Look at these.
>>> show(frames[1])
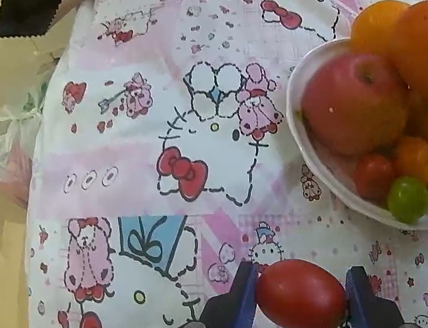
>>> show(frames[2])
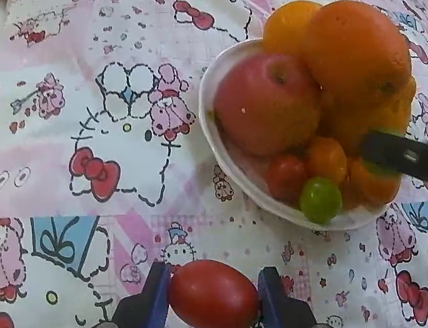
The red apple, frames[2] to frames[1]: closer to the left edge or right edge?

Right edge.

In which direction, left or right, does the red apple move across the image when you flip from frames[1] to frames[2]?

Left.

